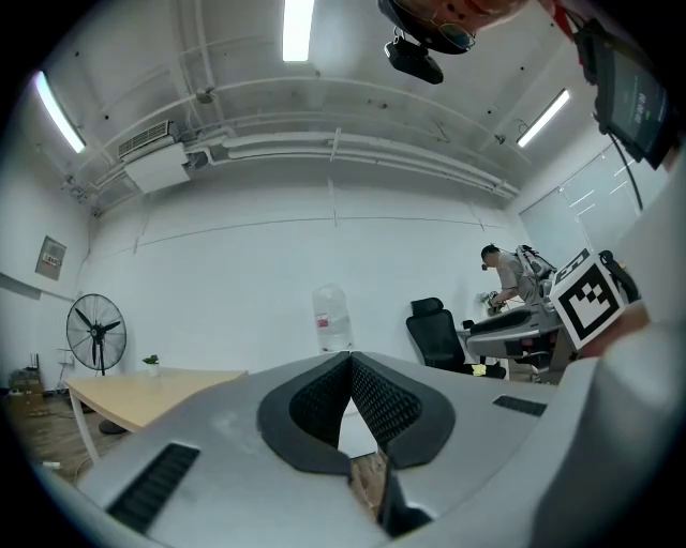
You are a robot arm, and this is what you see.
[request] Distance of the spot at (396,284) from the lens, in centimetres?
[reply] I'd say 155.3 centimetres.
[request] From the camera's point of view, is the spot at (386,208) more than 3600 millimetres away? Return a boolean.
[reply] false
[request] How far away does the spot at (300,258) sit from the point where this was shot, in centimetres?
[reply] Roughly 145.7 centimetres from the viewpoint.
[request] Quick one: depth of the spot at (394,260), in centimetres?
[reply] That's 163.8 centimetres.
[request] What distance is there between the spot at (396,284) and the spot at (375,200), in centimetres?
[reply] I get 106.4 centimetres.
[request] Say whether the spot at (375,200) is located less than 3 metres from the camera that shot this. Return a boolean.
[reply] true
